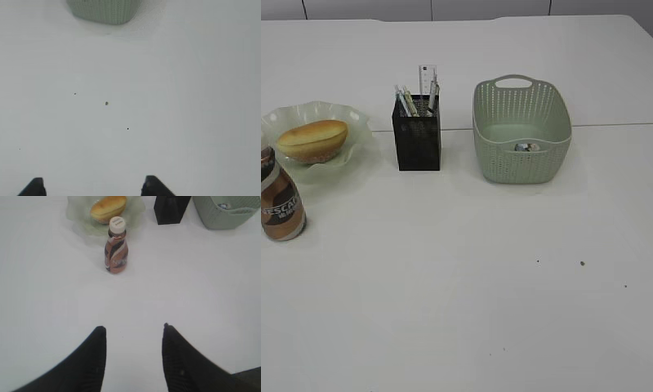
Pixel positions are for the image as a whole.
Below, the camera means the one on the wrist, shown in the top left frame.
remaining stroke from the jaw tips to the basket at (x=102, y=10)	43.8 centimetres
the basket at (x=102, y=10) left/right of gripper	right
